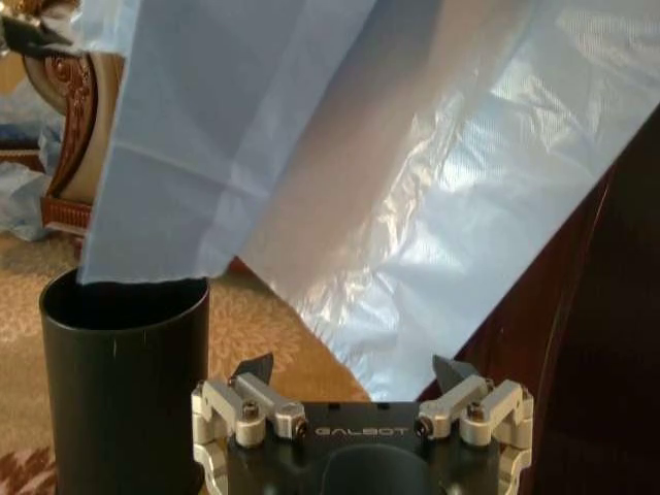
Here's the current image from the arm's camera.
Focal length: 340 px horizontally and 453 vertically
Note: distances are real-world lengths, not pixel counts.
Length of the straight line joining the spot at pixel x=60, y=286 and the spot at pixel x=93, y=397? 0.147m
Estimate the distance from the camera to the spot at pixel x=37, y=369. 0.722m
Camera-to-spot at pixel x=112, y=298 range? 0.572m
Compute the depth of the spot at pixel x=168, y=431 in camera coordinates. 0.480m
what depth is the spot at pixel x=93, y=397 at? 0.426m
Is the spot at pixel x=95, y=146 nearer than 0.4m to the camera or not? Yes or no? No
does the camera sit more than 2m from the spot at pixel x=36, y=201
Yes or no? No
